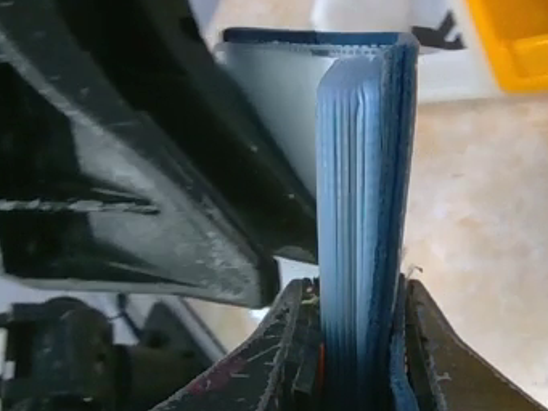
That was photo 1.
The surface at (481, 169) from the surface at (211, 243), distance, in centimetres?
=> Around 25.9 cm.
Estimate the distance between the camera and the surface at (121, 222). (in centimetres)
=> Around 19.0 cm.
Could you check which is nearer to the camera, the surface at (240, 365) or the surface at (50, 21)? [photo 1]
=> The surface at (240, 365).
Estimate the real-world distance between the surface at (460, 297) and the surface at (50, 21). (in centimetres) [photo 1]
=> Around 27.4 cm.
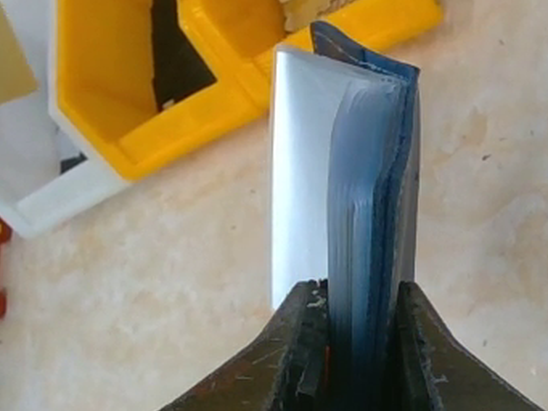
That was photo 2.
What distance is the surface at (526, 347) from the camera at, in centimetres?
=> Around 30.4 cm.
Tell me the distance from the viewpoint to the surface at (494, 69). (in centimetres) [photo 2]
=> Around 34.2 cm.
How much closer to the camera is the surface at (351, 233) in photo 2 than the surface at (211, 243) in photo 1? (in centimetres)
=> 6.6 cm.
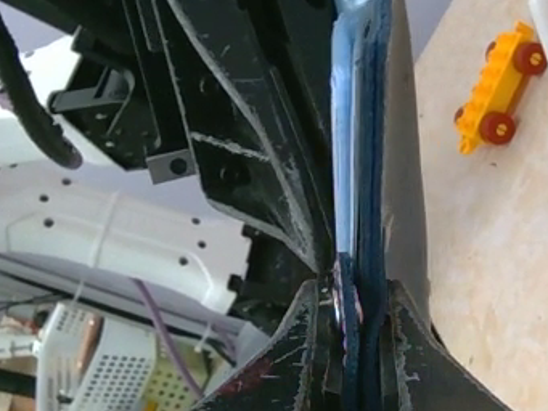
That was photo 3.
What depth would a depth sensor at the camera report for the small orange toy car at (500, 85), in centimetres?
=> Around 55.2 cm.
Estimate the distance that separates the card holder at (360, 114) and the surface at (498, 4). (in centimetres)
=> Around 59.9 cm.
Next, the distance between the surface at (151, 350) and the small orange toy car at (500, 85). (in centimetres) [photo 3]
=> Around 62.8 cm.
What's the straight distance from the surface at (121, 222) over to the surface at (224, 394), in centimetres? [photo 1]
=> Around 11.0 cm.
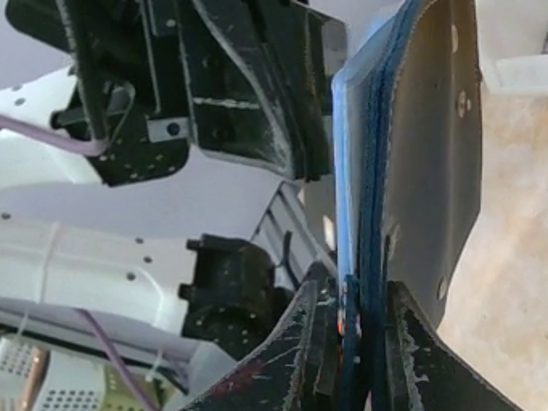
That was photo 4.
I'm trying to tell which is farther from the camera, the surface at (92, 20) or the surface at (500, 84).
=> The surface at (500, 84).
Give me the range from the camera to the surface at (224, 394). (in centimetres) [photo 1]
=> Around 8.7 cm.
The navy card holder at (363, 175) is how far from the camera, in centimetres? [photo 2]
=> Around 10.9 cm.
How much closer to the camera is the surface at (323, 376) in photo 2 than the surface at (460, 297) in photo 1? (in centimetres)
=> 27.5 cm.
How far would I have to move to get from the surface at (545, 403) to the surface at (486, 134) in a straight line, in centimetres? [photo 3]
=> Around 23.0 cm.
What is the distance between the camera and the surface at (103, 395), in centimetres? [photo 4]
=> Around 98.2 cm.
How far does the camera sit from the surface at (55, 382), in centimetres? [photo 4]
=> Around 96.6 cm.
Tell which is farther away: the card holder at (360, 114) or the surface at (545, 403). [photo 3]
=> The surface at (545, 403).
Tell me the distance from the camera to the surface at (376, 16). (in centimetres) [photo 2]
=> Around 35.1 cm.
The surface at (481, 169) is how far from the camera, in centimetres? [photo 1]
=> Around 39.2 cm.
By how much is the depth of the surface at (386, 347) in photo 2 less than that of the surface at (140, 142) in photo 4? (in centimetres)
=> 30.2 cm.
